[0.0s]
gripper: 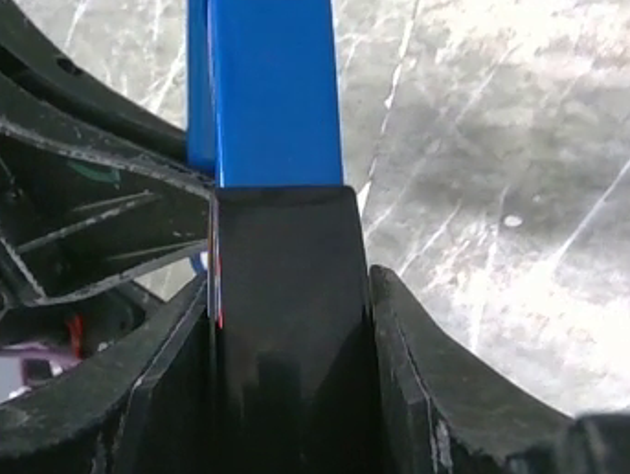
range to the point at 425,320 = 110 mm
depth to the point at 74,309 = 554 mm
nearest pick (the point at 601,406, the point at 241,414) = the point at 241,414
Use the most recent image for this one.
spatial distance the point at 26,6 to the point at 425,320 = 621 mm
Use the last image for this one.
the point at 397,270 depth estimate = 374 mm
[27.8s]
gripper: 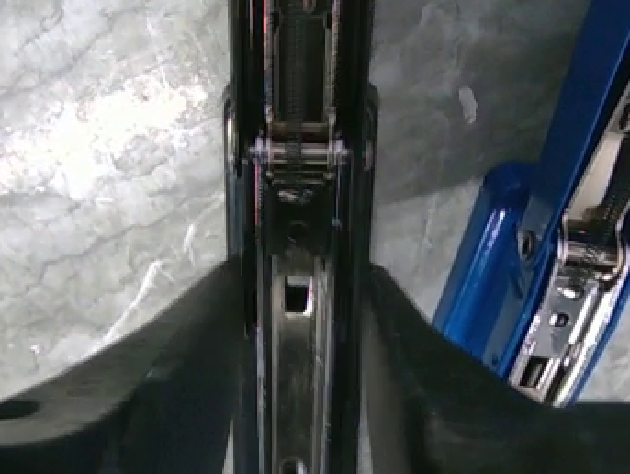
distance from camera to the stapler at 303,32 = 120 mm
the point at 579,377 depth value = 161 mm
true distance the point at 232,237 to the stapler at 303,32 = 44 mm
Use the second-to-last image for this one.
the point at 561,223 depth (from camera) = 316 mm
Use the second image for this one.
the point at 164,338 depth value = 101 mm
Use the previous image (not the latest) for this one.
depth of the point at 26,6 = 625 mm
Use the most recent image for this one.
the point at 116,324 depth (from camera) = 191 mm
